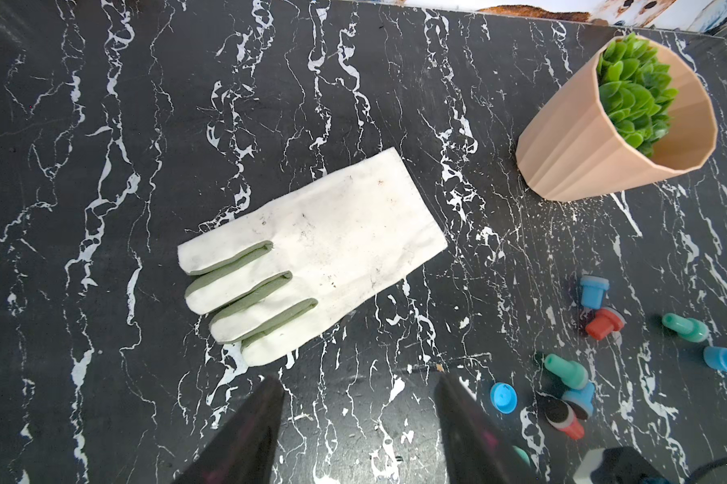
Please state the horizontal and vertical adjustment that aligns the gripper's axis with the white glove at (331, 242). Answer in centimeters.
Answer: Left by 3.2 centimeters, down by 4.6 centimeters.
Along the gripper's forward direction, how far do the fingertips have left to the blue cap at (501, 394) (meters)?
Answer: 0.123 meters.
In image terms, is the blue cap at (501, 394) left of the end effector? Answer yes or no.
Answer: No.
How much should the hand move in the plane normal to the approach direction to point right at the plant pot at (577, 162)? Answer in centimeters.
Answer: Right by 21.8 centimeters, up by 2.7 centimeters.
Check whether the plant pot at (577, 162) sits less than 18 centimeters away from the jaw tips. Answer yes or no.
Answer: No.
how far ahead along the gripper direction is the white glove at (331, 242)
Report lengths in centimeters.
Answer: 18.9 centimeters.
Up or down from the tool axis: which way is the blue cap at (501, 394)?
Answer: Down.
